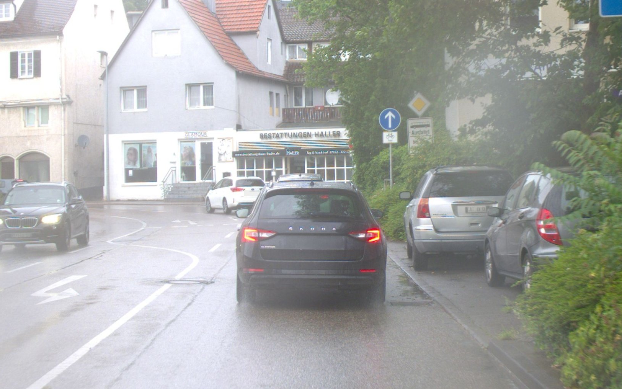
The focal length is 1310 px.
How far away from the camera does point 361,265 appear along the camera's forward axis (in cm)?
1442

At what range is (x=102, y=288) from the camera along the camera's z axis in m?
18.0

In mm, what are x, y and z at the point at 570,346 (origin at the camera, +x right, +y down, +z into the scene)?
(2006, 1164, 10112)

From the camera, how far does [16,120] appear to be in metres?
74.2

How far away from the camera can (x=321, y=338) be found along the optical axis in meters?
12.4

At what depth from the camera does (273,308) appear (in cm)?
1479

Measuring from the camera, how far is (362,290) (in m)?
14.5

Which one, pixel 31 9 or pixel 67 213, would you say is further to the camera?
pixel 31 9

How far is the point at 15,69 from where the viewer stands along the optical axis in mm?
73900

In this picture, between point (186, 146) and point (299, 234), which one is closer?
point (299, 234)

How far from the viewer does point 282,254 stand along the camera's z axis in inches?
566

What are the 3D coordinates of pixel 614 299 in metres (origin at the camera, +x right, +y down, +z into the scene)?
(2.08, 0.71, 8.95)

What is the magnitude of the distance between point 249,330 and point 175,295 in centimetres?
356

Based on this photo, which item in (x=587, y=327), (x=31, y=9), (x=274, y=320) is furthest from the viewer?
(x=31, y=9)

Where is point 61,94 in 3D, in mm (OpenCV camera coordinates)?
(-13797, -5486, 72701)

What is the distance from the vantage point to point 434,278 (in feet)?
64.7

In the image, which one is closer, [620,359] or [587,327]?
[620,359]

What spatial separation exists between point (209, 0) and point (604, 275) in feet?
214

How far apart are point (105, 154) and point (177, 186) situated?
25.3 feet

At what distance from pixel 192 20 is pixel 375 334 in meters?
58.7

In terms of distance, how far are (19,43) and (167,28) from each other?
30.4 ft

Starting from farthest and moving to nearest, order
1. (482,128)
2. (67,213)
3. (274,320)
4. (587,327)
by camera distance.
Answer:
(67,213) → (482,128) → (274,320) → (587,327)

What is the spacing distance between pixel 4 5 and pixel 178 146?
14053mm
